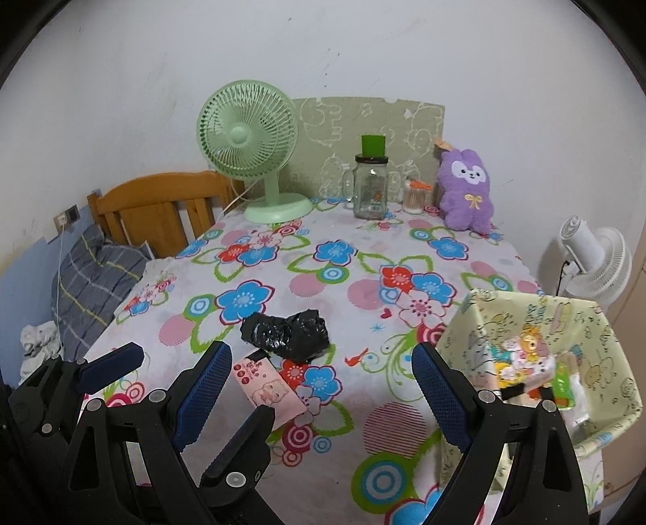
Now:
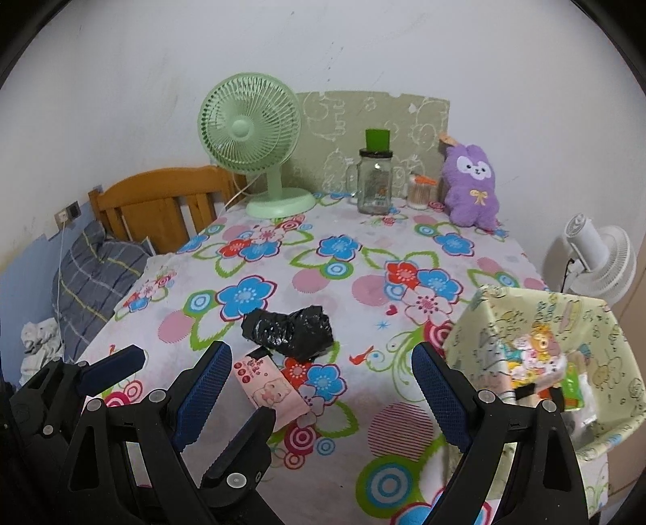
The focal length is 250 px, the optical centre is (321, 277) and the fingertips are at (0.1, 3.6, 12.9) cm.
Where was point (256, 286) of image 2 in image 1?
[255, 290]
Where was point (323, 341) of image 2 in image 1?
[319, 343]
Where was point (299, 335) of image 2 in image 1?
[296, 338]
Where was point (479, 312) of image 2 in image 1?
[468, 315]
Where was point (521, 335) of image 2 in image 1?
[511, 337]
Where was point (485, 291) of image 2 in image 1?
[474, 295]
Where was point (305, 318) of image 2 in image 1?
[302, 321]
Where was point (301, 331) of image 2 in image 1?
[298, 334]
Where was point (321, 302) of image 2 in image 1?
[318, 306]
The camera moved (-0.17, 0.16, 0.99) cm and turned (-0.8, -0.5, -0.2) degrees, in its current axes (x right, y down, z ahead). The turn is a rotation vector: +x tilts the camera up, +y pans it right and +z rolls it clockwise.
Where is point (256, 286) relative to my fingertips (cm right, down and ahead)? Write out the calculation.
In image 1: (255, 290)
Lens distortion: small
Corrected for the turn = (255, 290) rotated by (0.8, 0.5, 0.2) degrees = (257, 286)
Shift in x = 257 − 256 = 1 px, too small to triangulate
Depth by eye ≈ 34.9 cm
Right of the camera = (x − centre x) × depth ÷ focal length = (256 − 321) × 34.9 ÷ 250 = -9.1 cm
Down from the camera = (y − centre y) × depth ÷ focal length = (286 − 277) × 34.9 ÷ 250 = 1.3 cm
Offset = (right, down, depth) − fingertips = (-9.1, 1.3, 34.9) − (0.1, 3.6, 12.9) = (-9.2, -2.3, 22.0) cm
Between the fingers? no
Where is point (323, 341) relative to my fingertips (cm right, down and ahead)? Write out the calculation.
In image 1: (319, 343)
Lens distortion: small
Corrected for the turn = (319, 343) rotated by (0.8, 0.5, 0.2) degrees = (321, 339)
Shift in x = 321 − 323 = -2 px, too small to triangulate
Depth by eye ≈ 22.7 cm
Right of the camera ≈ 0.2 cm
Down from the camera ≈ 6.0 cm
Offset = (right, down, depth) − fingertips = (0.2, 6.0, 22.7) − (0.1, 3.6, 12.9) = (0.1, 2.4, 9.8) cm
Between the fingers? no
